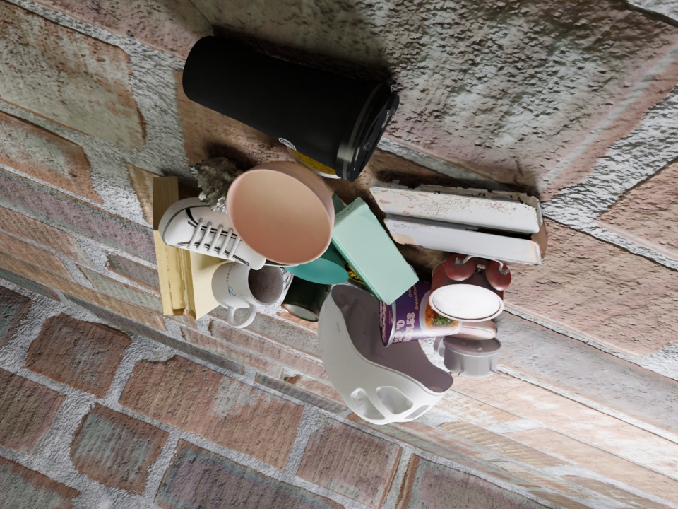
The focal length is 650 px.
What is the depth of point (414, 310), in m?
1.016
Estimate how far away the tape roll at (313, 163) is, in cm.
83.5
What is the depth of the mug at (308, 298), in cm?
130.9
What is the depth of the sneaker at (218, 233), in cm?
101.1
